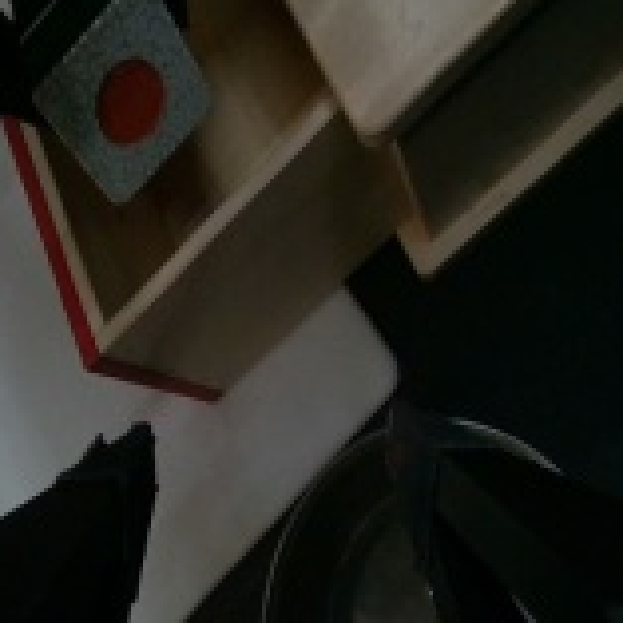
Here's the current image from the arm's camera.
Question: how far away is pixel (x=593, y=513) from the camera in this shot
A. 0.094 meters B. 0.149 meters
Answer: A

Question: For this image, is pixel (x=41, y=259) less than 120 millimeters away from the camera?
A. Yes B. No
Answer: B

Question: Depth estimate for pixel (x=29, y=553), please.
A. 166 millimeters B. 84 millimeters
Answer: B

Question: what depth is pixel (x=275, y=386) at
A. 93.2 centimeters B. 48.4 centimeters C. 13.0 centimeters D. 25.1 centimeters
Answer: D

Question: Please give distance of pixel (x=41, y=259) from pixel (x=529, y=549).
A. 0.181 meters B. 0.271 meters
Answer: B

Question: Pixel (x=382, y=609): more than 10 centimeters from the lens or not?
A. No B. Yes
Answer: B

